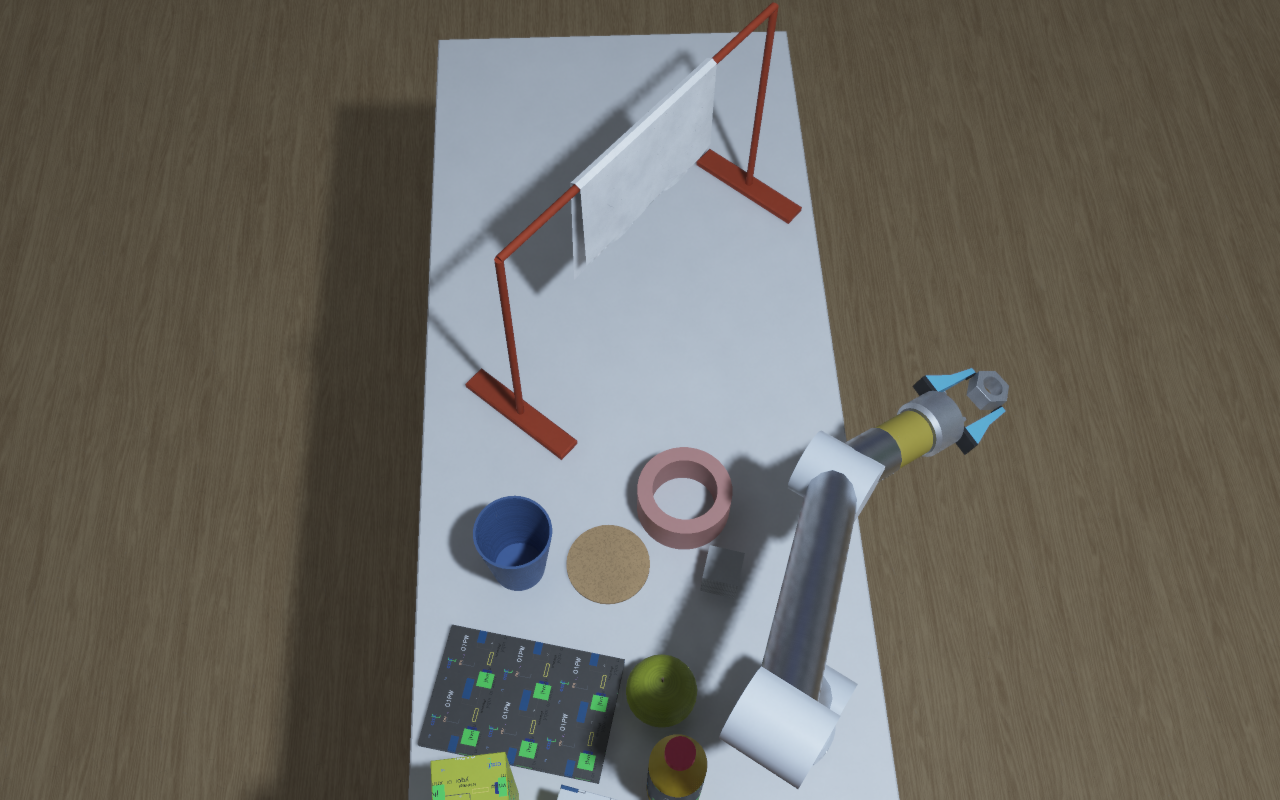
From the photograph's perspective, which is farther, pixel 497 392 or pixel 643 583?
pixel 497 392

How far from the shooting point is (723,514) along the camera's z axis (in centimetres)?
142.8

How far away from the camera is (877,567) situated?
2.463 m

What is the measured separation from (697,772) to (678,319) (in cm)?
62.0

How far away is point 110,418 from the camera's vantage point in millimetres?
2598

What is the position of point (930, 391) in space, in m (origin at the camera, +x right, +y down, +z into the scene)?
(0.311, -0.009, 1.328)

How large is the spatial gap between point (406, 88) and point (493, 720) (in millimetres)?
2085

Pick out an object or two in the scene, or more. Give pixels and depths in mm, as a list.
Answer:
- nut (983, 395): 1359 mm
- bottle (676, 769): 1184 mm

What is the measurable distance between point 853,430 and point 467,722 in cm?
144.6

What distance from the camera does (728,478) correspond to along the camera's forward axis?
145.1 centimetres

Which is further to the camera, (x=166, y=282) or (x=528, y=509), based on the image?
(x=166, y=282)

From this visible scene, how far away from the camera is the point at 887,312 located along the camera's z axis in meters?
2.758

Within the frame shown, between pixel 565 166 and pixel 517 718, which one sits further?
pixel 565 166

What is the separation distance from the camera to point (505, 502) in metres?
1.380

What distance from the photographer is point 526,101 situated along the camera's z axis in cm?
179.3

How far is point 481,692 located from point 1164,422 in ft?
6.006

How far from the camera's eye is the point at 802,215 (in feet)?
5.578

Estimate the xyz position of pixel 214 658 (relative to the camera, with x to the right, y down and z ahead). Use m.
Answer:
(-0.808, 0.491, 2.352)
